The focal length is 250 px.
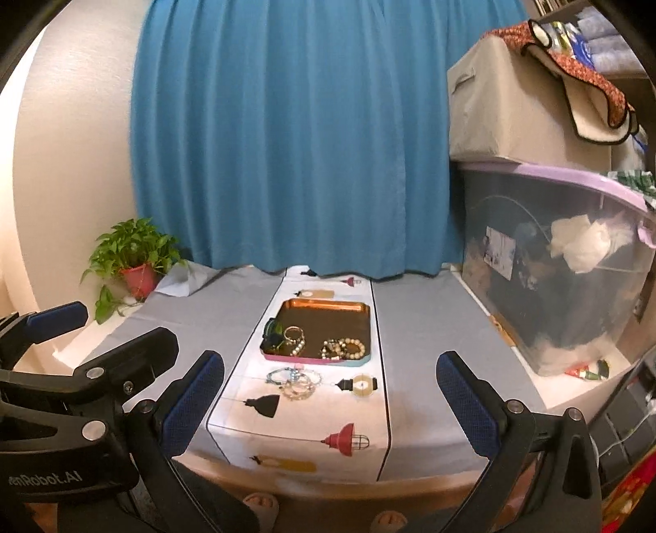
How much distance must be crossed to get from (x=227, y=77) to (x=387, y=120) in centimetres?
61.2

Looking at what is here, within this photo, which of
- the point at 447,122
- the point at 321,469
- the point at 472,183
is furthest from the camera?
the point at 472,183

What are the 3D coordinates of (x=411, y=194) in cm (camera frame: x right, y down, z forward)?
(27.5, -27.7, 78.0)

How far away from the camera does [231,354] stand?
21.74 inches

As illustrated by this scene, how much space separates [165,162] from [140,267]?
42.8cm

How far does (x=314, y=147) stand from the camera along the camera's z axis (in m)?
0.727

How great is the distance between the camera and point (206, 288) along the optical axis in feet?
2.880

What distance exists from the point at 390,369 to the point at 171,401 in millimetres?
491

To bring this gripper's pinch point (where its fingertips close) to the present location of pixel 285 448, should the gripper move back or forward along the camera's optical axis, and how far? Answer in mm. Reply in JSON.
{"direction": "forward", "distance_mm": 226}

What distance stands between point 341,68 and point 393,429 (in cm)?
96.8

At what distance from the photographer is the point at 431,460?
1.134ft

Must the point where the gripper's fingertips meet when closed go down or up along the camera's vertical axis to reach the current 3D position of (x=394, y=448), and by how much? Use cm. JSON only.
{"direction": "down", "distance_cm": 24.4}

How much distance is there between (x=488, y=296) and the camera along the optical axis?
67.1 centimetres

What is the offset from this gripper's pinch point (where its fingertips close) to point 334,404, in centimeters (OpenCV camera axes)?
(0.9, 19.7, 29.3)

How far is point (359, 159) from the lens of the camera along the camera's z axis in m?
0.734

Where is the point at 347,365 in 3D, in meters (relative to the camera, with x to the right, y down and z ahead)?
(0.040, 0.185, 0.513)

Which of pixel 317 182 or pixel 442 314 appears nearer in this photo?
pixel 442 314

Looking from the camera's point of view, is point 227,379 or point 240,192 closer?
point 227,379

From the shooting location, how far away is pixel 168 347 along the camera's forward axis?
9.0 centimetres

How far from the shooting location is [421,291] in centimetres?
80.9

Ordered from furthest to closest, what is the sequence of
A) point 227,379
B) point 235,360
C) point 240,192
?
point 240,192, point 235,360, point 227,379

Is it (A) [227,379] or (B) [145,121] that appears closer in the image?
(A) [227,379]

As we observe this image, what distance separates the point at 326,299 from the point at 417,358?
1.178 ft

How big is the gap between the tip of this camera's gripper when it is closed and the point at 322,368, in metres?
0.413

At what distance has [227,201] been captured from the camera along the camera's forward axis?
2.837 ft

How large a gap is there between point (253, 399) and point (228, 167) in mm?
777

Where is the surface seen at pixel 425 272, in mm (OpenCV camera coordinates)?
(380, -19, 943)
